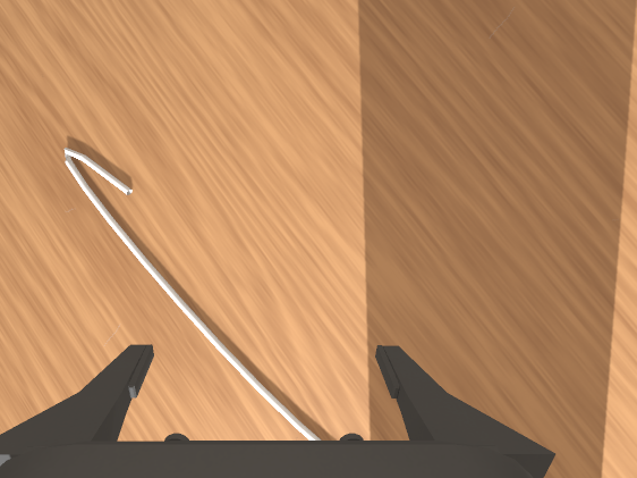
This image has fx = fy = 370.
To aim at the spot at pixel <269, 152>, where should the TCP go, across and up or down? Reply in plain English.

The horizontal and vertical correction to target the spot at pixel <269, 152> is 0.2 cm to the right and 4.7 cm up.

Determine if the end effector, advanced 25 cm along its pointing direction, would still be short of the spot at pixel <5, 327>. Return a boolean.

false

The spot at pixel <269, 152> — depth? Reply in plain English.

In this image, the depth of the spot at pixel <269, 152> is roughly 20.7 cm.

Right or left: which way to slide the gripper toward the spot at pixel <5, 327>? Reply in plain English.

The lateral correction needed for the spot at pixel <5, 327> is to the left.

